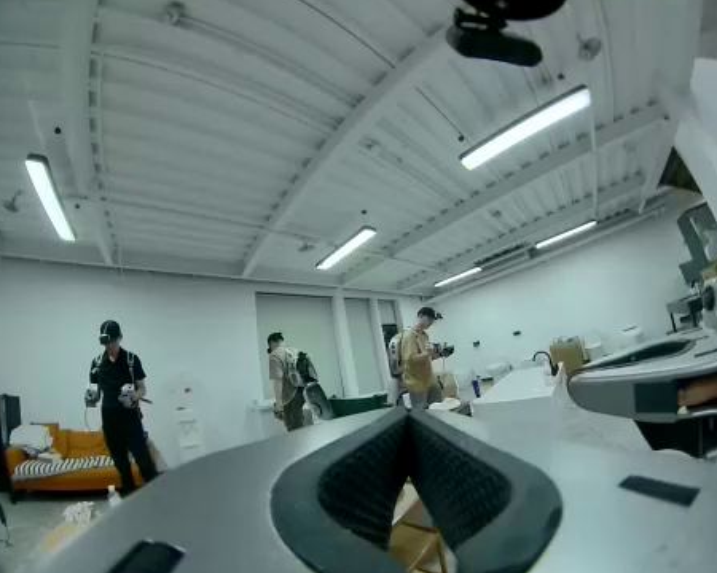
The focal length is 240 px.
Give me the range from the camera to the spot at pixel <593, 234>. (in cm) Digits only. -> 316.4
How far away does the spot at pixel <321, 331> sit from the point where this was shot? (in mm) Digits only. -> 4396
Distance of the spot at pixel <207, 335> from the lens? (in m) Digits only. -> 3.155
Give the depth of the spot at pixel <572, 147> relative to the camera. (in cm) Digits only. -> 172.2
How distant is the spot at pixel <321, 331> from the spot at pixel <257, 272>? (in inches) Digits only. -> 59.8
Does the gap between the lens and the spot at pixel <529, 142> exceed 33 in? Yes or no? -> Yes
